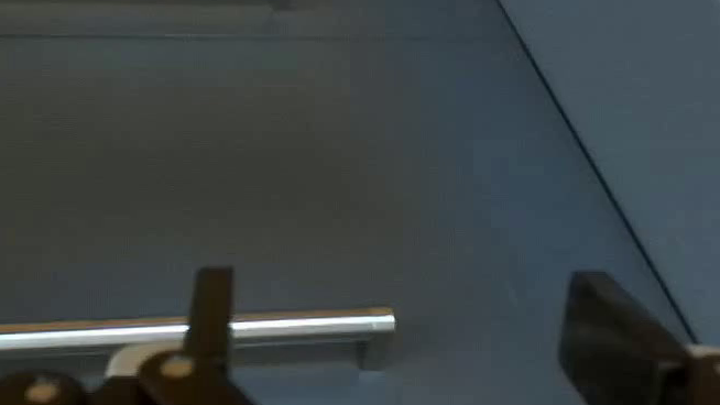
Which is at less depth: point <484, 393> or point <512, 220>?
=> point <484, 393>
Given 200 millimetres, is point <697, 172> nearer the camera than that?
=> no
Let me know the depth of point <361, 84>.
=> approximately 574 millimetres
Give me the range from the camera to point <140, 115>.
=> approximately 510 millimetres
